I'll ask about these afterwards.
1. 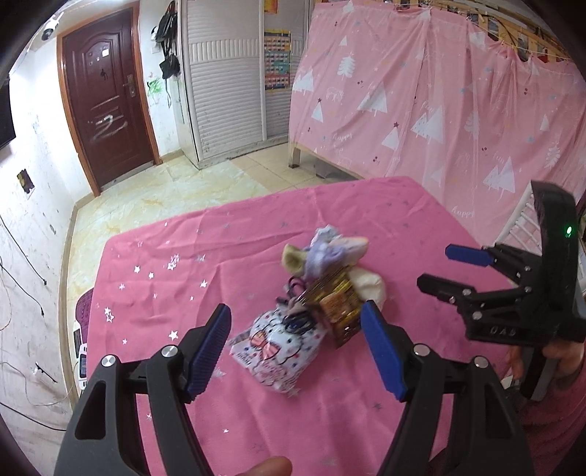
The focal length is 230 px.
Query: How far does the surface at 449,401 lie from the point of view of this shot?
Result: 13.9 centimeters
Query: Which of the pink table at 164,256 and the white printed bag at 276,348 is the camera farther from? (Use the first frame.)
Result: The pink table
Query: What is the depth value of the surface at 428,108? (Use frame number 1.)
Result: 90.3 centimeters
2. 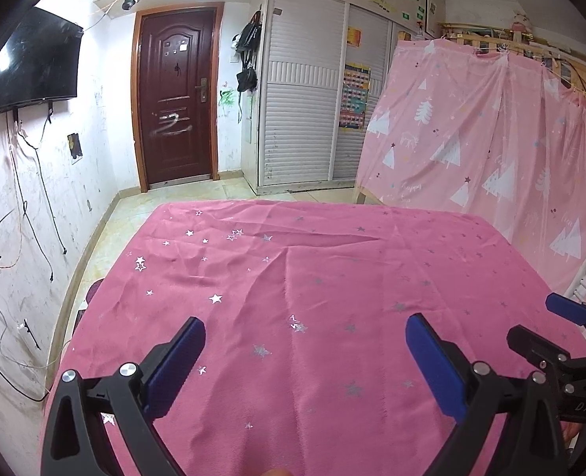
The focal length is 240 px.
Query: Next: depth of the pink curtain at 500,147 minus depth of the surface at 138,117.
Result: -102.6 centimeters
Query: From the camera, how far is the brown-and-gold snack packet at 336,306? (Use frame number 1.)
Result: 17.1 centimeters
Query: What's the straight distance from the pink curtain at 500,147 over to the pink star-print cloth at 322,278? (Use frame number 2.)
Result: 135.7 centimeters
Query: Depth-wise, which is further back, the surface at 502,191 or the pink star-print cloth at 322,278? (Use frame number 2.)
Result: The surface at 502,191
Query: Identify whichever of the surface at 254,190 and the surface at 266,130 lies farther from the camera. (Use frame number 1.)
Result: The surface at 266,130
